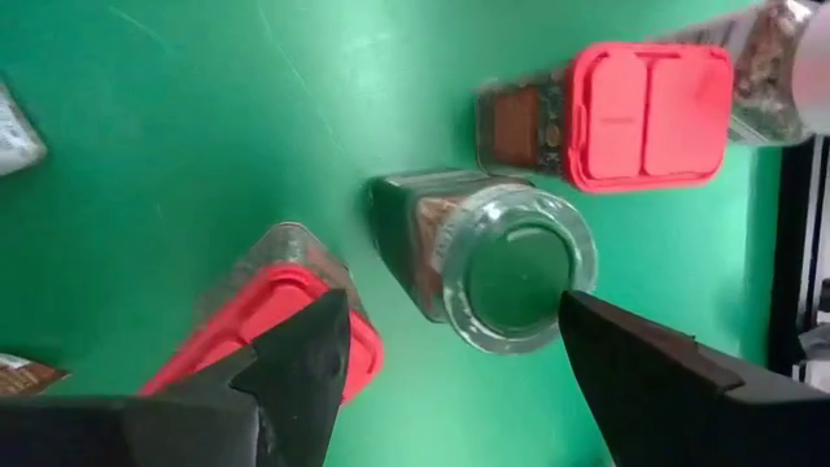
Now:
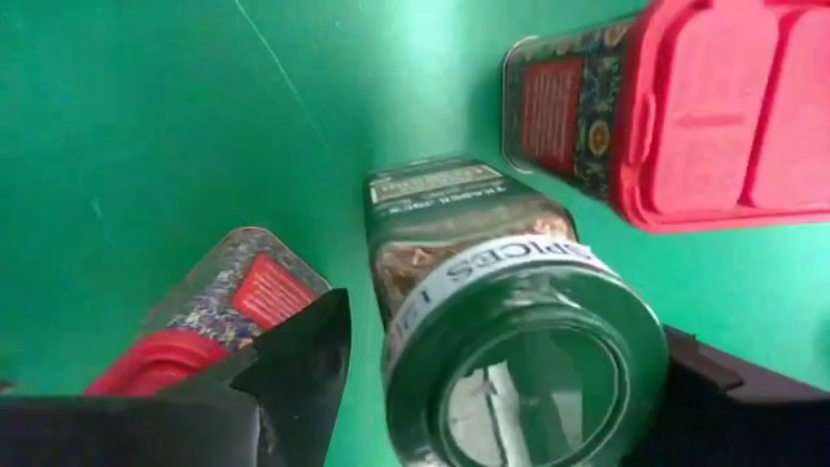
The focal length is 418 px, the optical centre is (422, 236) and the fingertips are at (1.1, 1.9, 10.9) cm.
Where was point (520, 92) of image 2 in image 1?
[493, 115]
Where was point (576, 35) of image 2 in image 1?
[530, 74]
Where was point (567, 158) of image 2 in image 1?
[532, 152]
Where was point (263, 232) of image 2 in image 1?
[300, 227]
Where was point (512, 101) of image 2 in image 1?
[487, 122]
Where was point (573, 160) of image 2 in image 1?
[536, 153]
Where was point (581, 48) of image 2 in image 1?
[536, 82]
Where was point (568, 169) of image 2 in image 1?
[533, 159]
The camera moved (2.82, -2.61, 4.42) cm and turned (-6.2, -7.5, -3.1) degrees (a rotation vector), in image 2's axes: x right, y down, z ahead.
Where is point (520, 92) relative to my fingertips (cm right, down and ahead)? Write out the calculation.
Match in image 1: (493, 115)
Lens distortion: small
Without the rotation = (493, 115) rotated by (6.2, 7.5, 3.1) degrees = (563, 65)
Disparity in x = 563 - 520 = 43 px
Pixels from centre = 563 - 422 = 141 px
Depth = (focal length * move right - pixels from centre * move ahead) / disparity = (418 * 2.82 - 141 * 4.42) / 43 = (1178.76 - 623.22) / 43 = 555.54 / 43 = 12.9 cm
Right of the camera = (x - centre x) * depth / focal length = (520 - 422) * 12.9 / 418 = 3.0 cm
Down from the camera = (y - centre y) * depth / focal length = (92 - 236) * 12.9 / 418 = -4.4 cm
Offset = (right, down, depth) - fingertips = (3.0, -4.4, 12.9) - (1.1, 1.9, 10.9) = (1.9, -6.3, 2.0) cm
Between the fingers? no
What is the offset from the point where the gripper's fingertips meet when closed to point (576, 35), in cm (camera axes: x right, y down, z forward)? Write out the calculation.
Match in image 1: (530, 74)
Lens distortion: small
Without the rotation = (530, 74) rotated by (6.2, 7.5, 3.1) degrees = (609, 19)
Disparity in x = 609 - 576 = 33 px
Pixels from centre = 609 - 422 = 187 px
Depth = (focal length * move right - pixels from centre * move ahead) / disparity = (418 * 2.82 - 187 * 4.42) / 33 = (1178.76 - 826.54) / 33 = 352.22 / 33 = 10.7 cm
Right of the camera = (x - centre x) * depth / focal length = (576 - 422) * 10.7 / 418 = 3.9 cm
Down from the camera = (y - centre y) * depth / focal length = (35 - 236) * 10.7 / 418 = -5.1 cm
Offset = (right, down, depth) - fingertips = (3.9, -5.1, 10.7) - (1.1, 1.9, 10.9) = (2.8, -7.0, -0.2) cm
Between the fingers? no
